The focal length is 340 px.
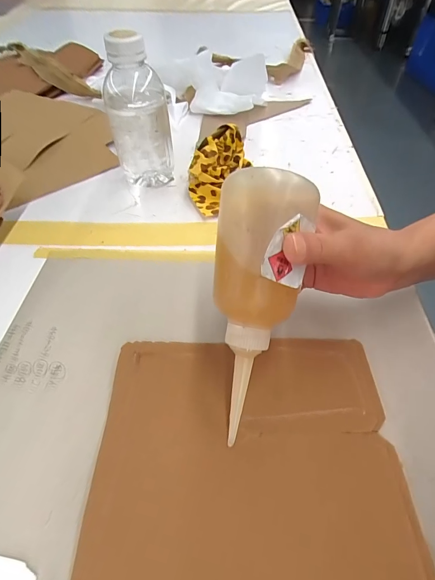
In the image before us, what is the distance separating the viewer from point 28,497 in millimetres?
216

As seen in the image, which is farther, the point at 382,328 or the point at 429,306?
the point at 429,306

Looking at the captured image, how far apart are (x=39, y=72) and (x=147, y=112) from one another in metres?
0.445

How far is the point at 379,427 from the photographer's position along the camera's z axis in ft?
0.782

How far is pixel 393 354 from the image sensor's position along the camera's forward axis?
10.91 inches

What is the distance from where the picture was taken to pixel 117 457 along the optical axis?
0.733 feet

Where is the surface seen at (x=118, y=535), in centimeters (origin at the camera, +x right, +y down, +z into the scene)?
(-5.7, 14.1, 19.8)

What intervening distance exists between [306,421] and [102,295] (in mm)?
209

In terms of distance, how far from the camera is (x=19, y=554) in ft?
0.646

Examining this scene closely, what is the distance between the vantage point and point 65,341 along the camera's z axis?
0.294 m

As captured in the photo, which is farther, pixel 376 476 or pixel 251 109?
pixel 251 109

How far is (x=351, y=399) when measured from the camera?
0.254m

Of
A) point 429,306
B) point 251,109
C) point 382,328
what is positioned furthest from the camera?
point 251,109

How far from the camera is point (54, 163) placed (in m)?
0.511

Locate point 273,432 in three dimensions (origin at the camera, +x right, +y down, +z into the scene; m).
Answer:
(0.039, 0.099, 0.239)

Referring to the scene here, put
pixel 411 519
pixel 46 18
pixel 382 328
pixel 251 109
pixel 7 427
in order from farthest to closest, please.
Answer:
pixel 46 18 → pixel 251 109 → pixel 382 328 → pixel 7 427 → pixel 411 519

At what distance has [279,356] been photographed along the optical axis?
0.898 ft

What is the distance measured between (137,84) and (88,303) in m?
0.237

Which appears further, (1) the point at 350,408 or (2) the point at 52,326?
(2) the point at 52,326

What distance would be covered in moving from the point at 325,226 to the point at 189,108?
0.460 metres

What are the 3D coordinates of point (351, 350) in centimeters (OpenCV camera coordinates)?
(10.9, 4.9, 28.1)

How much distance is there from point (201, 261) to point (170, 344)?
0.104 meters

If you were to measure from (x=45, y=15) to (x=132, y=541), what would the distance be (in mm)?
1620
